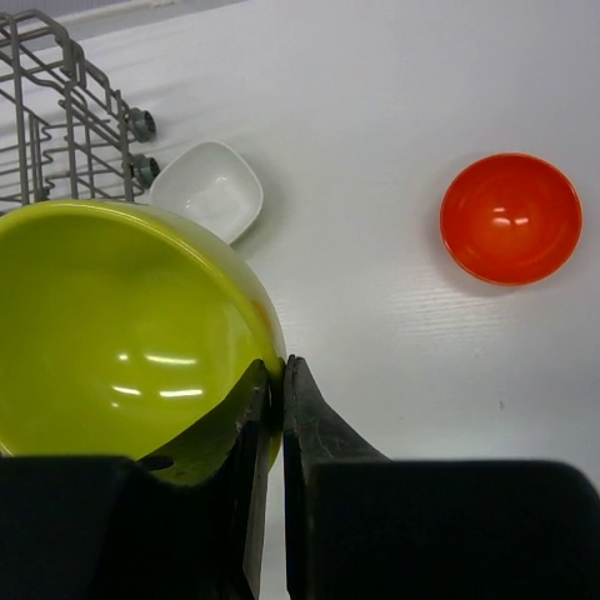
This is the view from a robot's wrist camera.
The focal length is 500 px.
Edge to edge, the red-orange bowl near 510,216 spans 114 mm.
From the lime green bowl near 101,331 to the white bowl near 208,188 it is 335 mm.
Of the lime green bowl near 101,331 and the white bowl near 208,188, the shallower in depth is the lime green bowl.
